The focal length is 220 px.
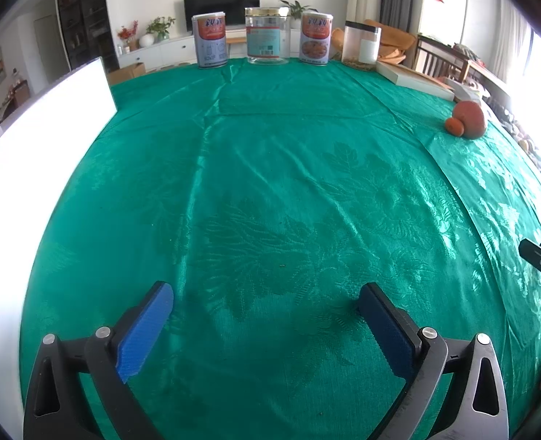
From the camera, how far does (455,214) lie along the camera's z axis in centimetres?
14.8

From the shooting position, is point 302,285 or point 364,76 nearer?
point 302,285

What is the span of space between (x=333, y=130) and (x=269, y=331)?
0.192 m

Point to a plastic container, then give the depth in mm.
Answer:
(361, 42), 344 mm

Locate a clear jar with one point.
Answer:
(267, 36)

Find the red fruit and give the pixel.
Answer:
(471, 119)

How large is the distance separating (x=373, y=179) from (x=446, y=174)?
105 mm

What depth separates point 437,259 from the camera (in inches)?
4.83

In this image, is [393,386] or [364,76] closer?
[393,386]

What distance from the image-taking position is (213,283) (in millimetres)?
115

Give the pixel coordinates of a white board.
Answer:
(31,143)

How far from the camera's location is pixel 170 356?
0.089m

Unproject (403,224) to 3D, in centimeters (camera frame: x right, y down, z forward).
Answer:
(9.5, 0.3, 14.1)

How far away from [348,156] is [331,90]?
16.9 cm

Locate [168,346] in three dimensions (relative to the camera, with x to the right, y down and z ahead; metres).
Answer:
(-0.052, 0.064, 0.092)

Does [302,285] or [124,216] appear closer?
[302,285]

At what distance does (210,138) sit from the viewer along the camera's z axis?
19.6cm

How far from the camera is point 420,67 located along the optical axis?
1.492m

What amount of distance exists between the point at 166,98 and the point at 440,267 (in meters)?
0.374

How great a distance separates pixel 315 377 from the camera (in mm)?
86

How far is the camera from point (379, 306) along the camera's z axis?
86 millimetres
